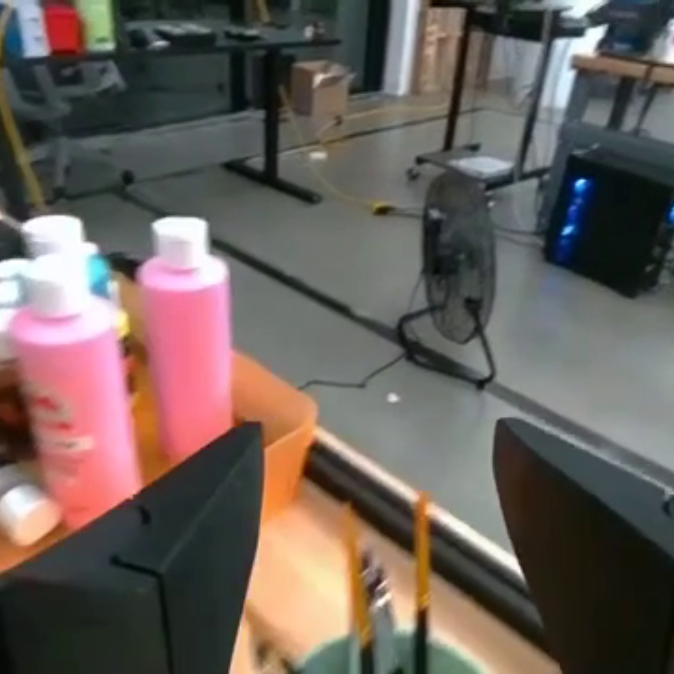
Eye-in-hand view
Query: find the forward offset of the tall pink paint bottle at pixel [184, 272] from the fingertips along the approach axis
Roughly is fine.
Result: 232 millimeters.
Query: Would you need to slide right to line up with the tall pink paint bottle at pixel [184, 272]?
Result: No.
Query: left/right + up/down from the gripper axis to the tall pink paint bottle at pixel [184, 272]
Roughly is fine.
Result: Left: 93 millimeters, down: 29 millimeters.
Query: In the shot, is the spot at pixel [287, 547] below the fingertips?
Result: Yes.
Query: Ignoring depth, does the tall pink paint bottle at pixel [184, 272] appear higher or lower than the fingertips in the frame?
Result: Higher.
